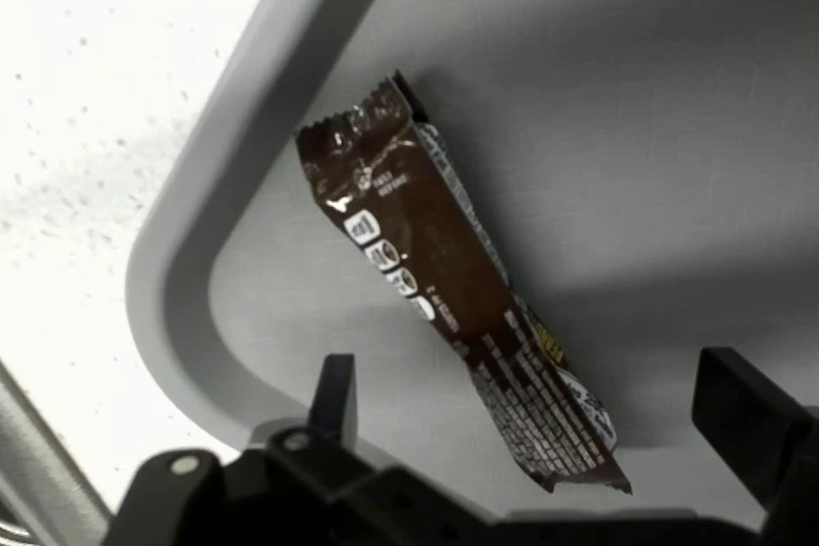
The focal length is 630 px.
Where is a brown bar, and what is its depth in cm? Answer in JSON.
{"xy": [445, 259], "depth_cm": 15.5}
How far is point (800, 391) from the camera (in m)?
0.199
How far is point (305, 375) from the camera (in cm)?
21.4
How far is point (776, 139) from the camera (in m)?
0.160
